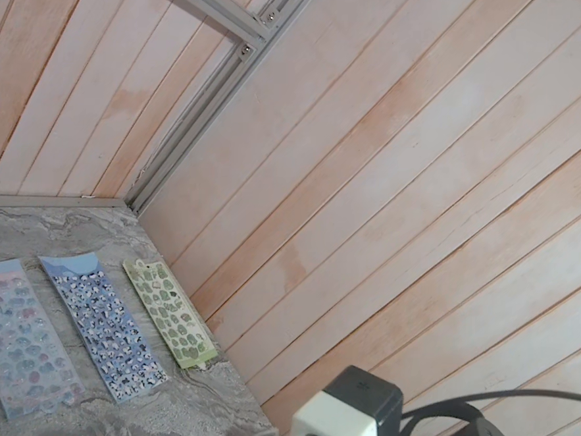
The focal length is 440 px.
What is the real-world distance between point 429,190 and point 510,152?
4.60 inches

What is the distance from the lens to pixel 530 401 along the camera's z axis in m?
0.626

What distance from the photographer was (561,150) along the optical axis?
61.3 cm

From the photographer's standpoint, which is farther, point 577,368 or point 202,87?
point 202,87

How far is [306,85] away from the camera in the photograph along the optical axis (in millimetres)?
744

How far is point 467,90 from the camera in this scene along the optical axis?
65.6 centimetres

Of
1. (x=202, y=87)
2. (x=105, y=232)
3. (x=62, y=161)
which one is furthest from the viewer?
(x=202, y=87)

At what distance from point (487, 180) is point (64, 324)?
60.4 centimetres

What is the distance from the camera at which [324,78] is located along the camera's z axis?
0.733m

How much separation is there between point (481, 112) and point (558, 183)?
0.138 m

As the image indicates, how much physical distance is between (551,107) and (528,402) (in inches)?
15.31

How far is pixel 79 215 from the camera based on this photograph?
70.7 centimetres

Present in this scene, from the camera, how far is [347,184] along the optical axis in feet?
2.378

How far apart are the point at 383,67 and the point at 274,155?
0.702ft

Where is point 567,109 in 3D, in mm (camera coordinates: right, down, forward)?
(365, -130, 611)

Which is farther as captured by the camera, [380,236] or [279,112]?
[279,112]

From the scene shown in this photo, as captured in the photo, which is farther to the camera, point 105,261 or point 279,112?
point 279,112

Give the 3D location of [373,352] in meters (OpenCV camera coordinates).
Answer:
(0.137, 0.210, 0.715)

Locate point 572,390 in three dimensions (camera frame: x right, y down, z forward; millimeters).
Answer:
(398, 230, 606)

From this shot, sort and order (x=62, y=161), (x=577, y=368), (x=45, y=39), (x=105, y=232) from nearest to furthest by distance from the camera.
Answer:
(x=45, y=39) < (x=577, y=368) < (x=62, y=161) < (x=105, y=232)

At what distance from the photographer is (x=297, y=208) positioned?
29.86 inches

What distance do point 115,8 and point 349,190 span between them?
39.7 centimetres

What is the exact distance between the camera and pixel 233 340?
810 mm
